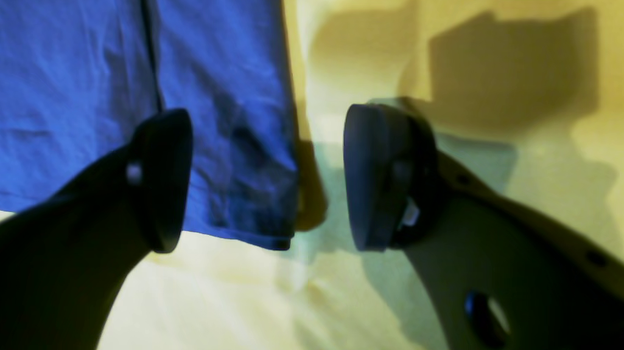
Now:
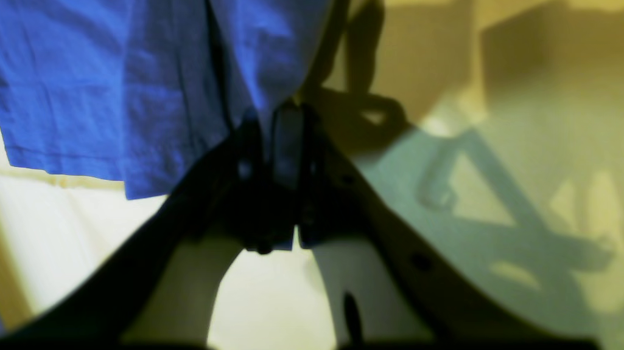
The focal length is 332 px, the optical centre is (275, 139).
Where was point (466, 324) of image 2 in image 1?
on the gripper
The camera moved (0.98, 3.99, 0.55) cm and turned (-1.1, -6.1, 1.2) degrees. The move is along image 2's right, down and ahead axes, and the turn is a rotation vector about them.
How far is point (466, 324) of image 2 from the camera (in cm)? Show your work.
Match in image 1: it moves with the camera, so can't triangulate
Depth ≈ 4.8 cm
